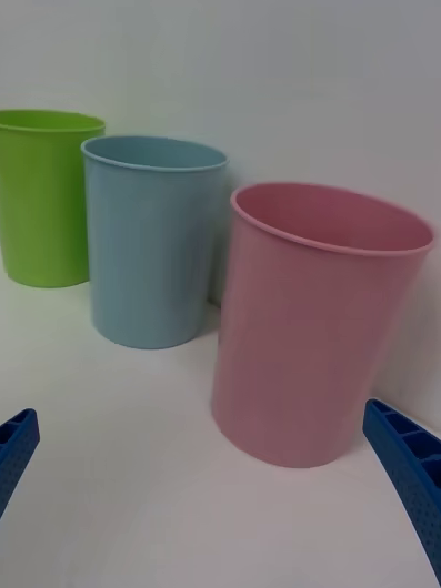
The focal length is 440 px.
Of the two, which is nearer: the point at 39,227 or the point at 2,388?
the point at 2,388

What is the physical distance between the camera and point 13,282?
632mm

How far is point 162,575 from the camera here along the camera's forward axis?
30.7 cm

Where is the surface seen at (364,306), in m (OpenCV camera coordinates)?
(0.104, 0.009, 0.321)

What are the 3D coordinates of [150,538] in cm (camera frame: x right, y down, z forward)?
(-5.3, 18.7, 32.9)

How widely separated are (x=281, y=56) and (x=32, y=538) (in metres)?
0.50

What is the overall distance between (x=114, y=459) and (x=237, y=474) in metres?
0.11

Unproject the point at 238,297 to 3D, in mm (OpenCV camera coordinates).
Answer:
(14, 3, 361)

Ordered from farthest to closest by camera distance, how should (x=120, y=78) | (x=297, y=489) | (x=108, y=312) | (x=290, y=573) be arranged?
(x=120, y=78) → (x=108, y=312) → (x=297, y=489) → (x=290, y=573)

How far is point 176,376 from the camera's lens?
498 mm

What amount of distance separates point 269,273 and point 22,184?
0.40 metres

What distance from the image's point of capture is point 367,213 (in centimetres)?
42.0

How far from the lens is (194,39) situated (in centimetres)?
51.8

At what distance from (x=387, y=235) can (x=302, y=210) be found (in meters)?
0.08

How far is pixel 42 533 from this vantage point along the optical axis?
31.9 cm

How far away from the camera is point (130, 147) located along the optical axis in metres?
0.54

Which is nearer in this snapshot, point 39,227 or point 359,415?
point 359,415

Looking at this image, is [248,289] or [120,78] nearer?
[248,289]

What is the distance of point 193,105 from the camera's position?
0.55 meters

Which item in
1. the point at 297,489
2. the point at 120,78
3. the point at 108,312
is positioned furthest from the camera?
the point at 120,78

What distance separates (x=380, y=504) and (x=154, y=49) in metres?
0.58

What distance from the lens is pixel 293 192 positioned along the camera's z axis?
429mm

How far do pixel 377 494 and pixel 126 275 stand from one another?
0.33 metres
